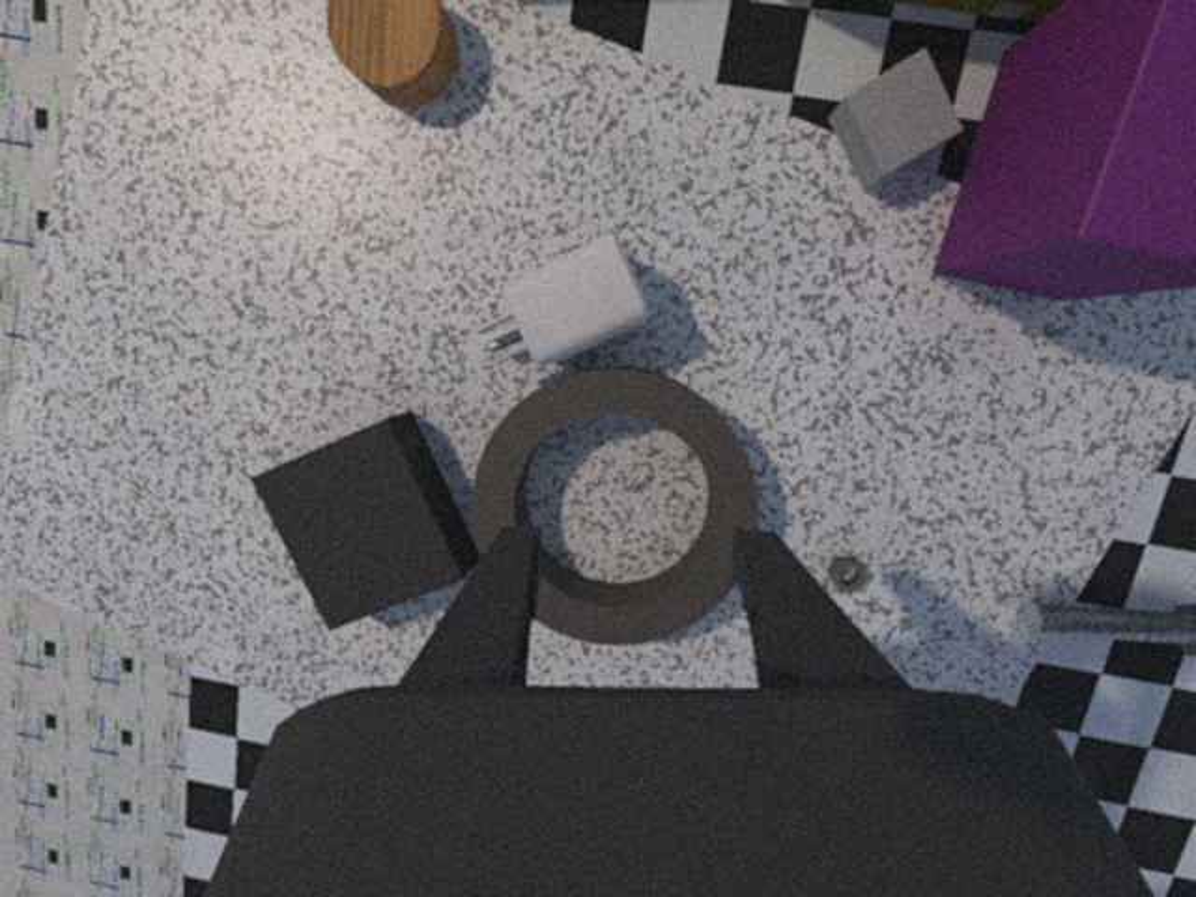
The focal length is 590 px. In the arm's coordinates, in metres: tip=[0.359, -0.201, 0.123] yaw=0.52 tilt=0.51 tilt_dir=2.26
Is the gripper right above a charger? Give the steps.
Charger: at (570, 303)
Spot straight below the gripper: (643, 445)
Gap right in the image ≈ -0.026 m
Gap up in the image ≈ 0.054 m
Image right, in the arm's axes = (cos(yaw), sin(yaw)) = (cos(0.52), sin(0.52)) = (0.868, 0.497)
Image up, in the arm's axes = (-sin(yaw), cos(yaw)) = (-0.497, 0.868)
Move = gap right × image right + gap up × image up = -0.026 × (0.868, 0.497) + 0.054 × (-0.497, 0.868) = (-0.049, 0.034) m
New position = tip + move = (0.359, -0.201) + (-0.049, 0.034) = (0.310, -0.167) m
Length of the move = √((-0.049)² + 0.034²) = 0.060 m
Lined up (within 0.02 m)? 0.060 ≥ 0.02, so no
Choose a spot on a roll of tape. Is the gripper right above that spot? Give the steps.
Roll of tape: at (666, 589)
Spot straight below the gripper: (643, 445)
Gap right in the image ≈ 0.011 m
Gap up in the image ≈ -0.053 m
Image right, in the arm's axes = (cos(yaw), sin(yaw)) = (cos(0.52), sin(0.52)) = (0.868, 0.497)
Image up, in the arm's axes = (-sin(yaw), cos(yaw)) = (-0.497, 0.868)
Move = gap right × image right + gap up × image up = 0.011 × (0.868, 0.497) + (-0.053) × (-0.497, 0.868) = (0.036, -0.041) m
New position = tip + move = (0.359, -0.201) + (0.036, -0.041) = (0.395, -0.242) m
Length of the move = √(0.036² + (-0.041)²) = 0.055 m
Lined up (within 0.02 m)? 0.055 ≥ 0.02, so no
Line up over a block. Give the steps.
Block: at (894, 120)
Spot straight below the gripper: (643, 445)
Gap right in the image ≈ 0.079 m
Gap up in the image ≈ 0.115 m
Image right, in the arm's axes = (cos(yaw), sin(yaw)) = (cos(0.52), sin(0.52)) = (0.868, 0.497)
Image up, in the arm's axes = (-sin(yaw), cos(yaw)) = (-0.497, 0.868)
Move = gap right × image right + gap up × image up = 0.079 × (0.868, 0.497) + 0.115 × (-0.497, 0.868) = (0.011, 0.139) m
New position = tip + move = (0.359, -0.201) + (0.011, 0.139) = (0.370, -0.062) m
Length of the move = √(0.011² + 0.139²) = 0.139 m
Lined up to begin with (within 0.02 m)? 0.139 ≥ 0.02, so no
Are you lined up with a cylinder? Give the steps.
Cylinder: at (397, 47)
Spot straight below the gripper: (643, 445)
Gap right in the image ≈ -0.088 m
Gap up in the image ≈ 0.139 m
Image right, in the arm's axes = (cos(yaw), sin(yaw)) = (cos(0.52), sin(0.52)) = (0.868, 0.497)
Image up, in the arm's axes = (-sin(yaw), cos(yaw)) = (-0.497, 0.868)
Move = gap right × image right + gap up × image up = -0.088 × (0.868, 0.497) + 0.139 × (-0.497, 0.868) = (-0.145, 0.077) m
New position = tip + move = (0.359, -0.201) + (-0.145, 0.077) = (0.214, -0.124) m
Length of the move = √((-0.145)² + 0.077²) = 0.164 m
Lined up (within 0.02 m)? 0.164 ≥ 0.02, so no
